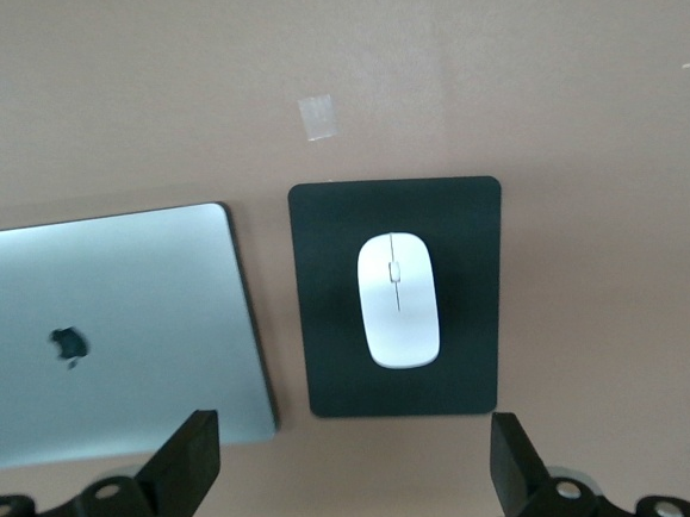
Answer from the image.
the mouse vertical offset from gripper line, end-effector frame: 0.9 inches up
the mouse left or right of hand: right
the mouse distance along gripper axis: 7.7 inches
